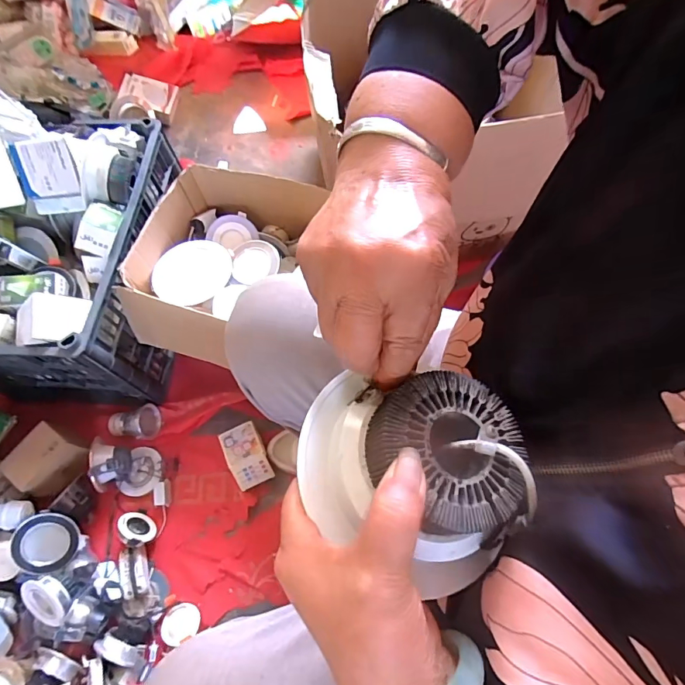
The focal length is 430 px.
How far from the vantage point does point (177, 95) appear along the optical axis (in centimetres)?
126.3

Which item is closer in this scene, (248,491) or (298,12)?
(248,491)

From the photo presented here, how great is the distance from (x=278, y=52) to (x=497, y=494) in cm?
145.1

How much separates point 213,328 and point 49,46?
115.9cm

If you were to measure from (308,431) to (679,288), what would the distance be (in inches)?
7.43

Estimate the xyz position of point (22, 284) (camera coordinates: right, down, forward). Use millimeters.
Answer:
(-513, -92, 692)

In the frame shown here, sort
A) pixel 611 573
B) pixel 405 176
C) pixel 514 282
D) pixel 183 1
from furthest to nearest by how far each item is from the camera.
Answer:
pixel 183 1, pixel 514 282, pixel 405 176, pixel 611 573

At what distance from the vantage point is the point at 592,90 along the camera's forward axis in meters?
0.233

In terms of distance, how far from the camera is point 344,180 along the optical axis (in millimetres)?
222

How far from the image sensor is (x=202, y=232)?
856 mm

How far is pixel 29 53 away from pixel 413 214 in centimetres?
153.9

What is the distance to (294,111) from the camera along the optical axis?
4.055 ft

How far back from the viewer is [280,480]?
79.8cm

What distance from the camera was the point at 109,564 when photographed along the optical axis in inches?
29.24

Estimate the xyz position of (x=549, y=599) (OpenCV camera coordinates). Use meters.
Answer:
(0.090, 0.112, 0.189)

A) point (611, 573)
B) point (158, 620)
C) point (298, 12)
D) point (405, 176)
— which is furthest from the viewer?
point (298, 12)

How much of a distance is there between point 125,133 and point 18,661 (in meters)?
0.908

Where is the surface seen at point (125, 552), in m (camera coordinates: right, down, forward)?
(-0.370, 0.359, 0.737)

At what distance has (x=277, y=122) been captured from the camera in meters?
1.236

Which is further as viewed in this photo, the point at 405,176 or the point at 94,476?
the point at 94,476

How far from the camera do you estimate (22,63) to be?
1167mm

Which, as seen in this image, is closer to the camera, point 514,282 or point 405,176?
point 405,176

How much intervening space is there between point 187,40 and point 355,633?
170.8 cm
